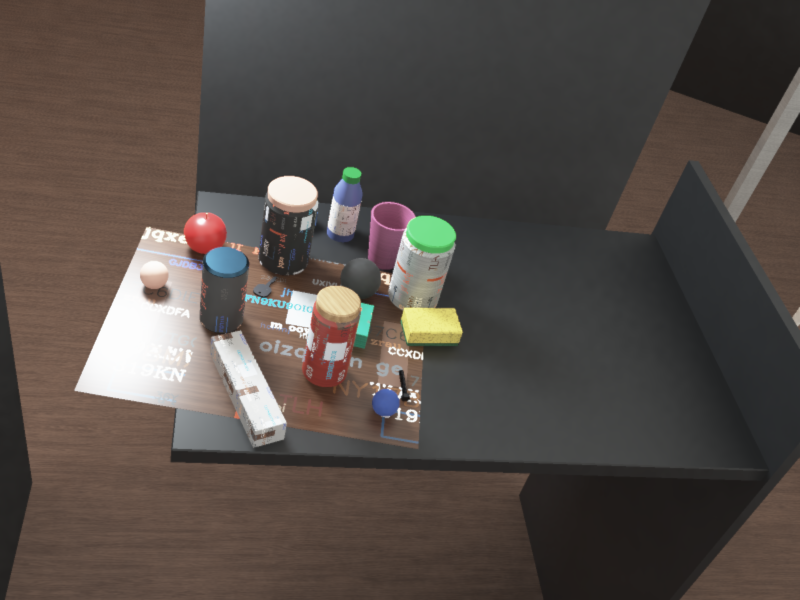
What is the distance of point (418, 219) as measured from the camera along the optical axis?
1375 millimetres

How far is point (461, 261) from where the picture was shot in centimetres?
155.7

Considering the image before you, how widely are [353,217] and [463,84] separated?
1.325ft

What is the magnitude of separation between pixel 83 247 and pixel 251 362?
5.588 feet

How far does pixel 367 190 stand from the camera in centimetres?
186.1

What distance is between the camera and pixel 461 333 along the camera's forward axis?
1377 mm

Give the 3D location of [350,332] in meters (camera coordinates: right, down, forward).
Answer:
(-0.068, 0.045, 1.207)

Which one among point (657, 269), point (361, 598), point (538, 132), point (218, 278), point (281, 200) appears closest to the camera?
point (218, 278)

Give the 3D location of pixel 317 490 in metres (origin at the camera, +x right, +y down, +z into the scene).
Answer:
(-0.213, 0.492, 2.254)

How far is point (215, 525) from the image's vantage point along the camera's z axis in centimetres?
212.4

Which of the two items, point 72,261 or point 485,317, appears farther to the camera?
point 72,261

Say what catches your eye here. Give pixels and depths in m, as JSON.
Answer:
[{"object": "can", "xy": [223, 289], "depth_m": 1.250}]

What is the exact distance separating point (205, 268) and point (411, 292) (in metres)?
0.334

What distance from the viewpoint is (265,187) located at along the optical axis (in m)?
1.828

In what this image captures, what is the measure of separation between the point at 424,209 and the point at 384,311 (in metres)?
0.542

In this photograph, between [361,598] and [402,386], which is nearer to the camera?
[402,386]

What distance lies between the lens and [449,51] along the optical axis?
165.4 centimetres

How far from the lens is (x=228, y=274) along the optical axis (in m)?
1.236
